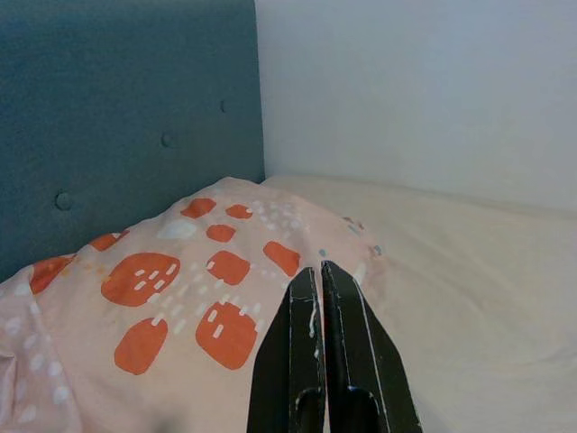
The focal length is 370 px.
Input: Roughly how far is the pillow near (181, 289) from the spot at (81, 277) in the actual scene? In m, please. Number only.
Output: 0.111
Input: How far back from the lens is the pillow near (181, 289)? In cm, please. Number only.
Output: 42.1
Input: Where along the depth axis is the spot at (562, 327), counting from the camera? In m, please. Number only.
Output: 0.615
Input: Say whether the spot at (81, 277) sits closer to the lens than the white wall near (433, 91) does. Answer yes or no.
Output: Yes.
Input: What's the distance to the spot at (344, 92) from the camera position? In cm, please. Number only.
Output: 93.5
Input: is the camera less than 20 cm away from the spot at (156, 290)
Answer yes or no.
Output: No.
